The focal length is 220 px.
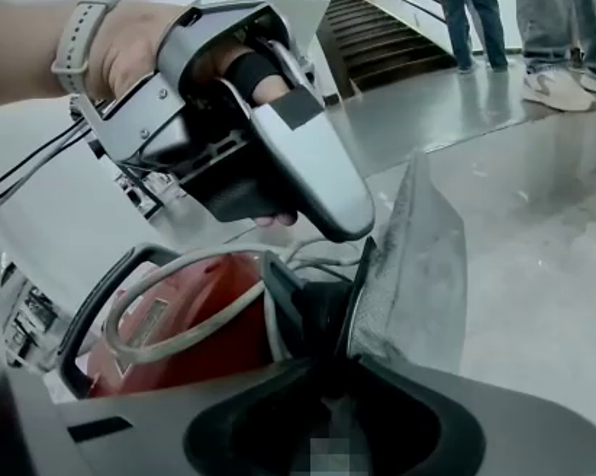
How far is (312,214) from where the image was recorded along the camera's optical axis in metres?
0.113

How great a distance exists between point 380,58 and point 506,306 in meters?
2.571

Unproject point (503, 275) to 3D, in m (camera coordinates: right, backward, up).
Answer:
(0.492, -0.382, -0.089)

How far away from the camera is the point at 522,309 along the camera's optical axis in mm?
306

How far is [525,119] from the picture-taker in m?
0.344

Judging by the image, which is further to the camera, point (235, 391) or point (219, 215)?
point (219, 215)

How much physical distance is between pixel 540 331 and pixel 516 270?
0.166 metres

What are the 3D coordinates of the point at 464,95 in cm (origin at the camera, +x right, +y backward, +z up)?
(66.5, -66.1, 62.1)

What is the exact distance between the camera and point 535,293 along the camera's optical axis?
306mm

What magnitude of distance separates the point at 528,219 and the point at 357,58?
7.960 feet

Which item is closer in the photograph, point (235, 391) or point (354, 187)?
point (235, 391)

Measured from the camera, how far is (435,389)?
5.8 centimetres

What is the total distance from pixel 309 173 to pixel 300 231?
399 mm

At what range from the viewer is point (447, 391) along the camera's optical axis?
0.056 metres

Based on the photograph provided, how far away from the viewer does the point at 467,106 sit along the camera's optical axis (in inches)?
21.29

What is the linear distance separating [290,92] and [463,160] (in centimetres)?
51.4

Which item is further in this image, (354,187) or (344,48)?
(344,48)

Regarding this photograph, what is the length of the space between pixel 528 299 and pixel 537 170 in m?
0.400

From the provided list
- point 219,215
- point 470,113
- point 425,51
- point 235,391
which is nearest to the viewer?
point 235,391

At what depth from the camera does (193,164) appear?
141 millimetres

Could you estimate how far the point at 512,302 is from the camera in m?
0.331

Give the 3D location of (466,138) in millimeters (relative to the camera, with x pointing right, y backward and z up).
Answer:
(376, -389, 239)

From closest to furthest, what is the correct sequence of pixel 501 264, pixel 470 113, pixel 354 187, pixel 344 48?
pixel 354 187, pixel 501 264, pixel 470 113, pixel 344 48
